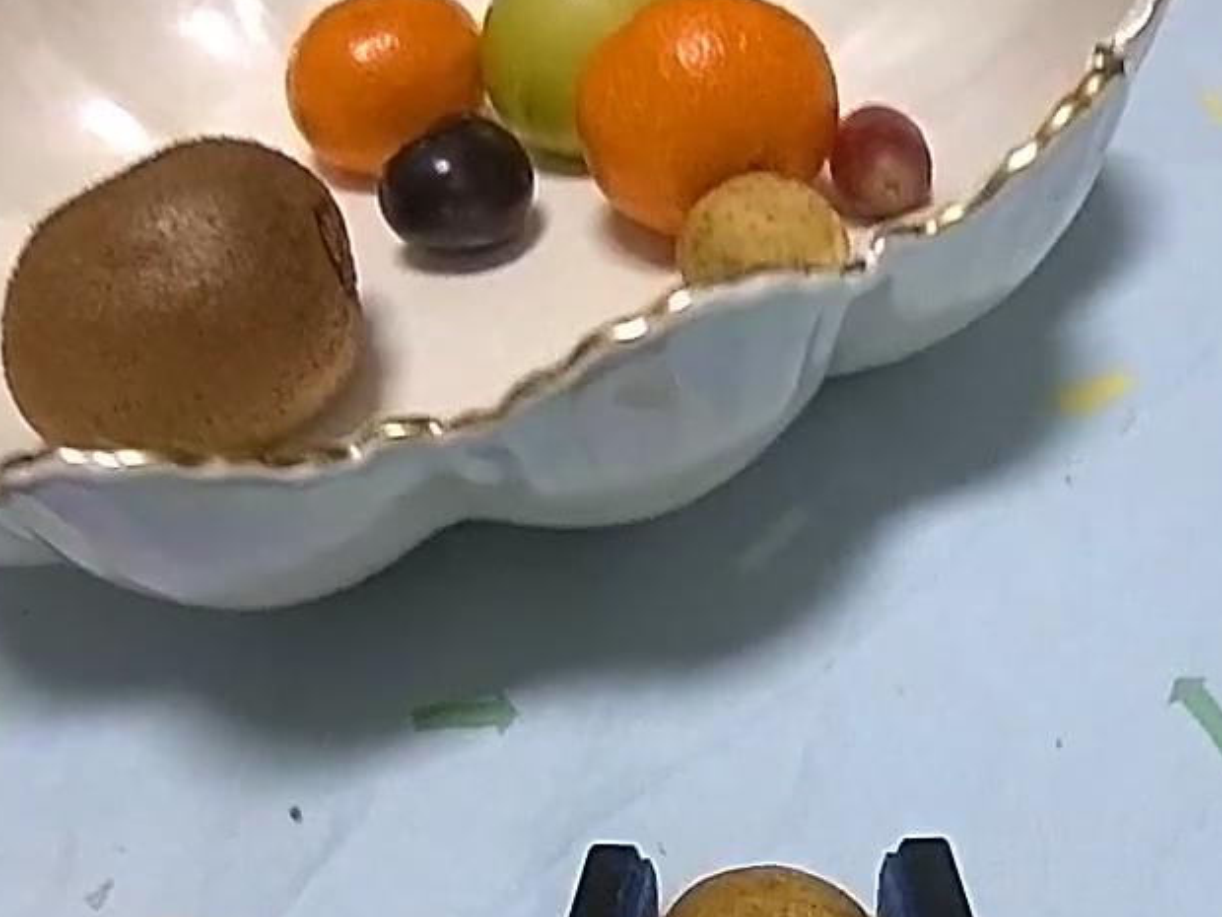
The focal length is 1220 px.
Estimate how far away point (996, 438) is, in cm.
19.2
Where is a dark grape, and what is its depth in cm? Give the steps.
Pixel: (456, 190)
Edges: (399, 238), (525, 154)
Apparent size = sqrt((525 - 399)**2 + (238 - 154)**2) = 151 px
Real size ~ 2.8 cm
Depth = focal length * real size / apparent size = 1220 * 2.8 / 151 = 22.6 cm
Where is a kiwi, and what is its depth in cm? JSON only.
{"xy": [186, 328], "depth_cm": 16.0}
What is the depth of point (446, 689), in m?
0.168
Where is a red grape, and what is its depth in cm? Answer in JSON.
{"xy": [880, 154], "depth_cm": 20.3}
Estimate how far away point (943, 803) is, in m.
0.150
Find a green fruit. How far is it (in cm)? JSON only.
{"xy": [580, 12], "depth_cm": 21.6}
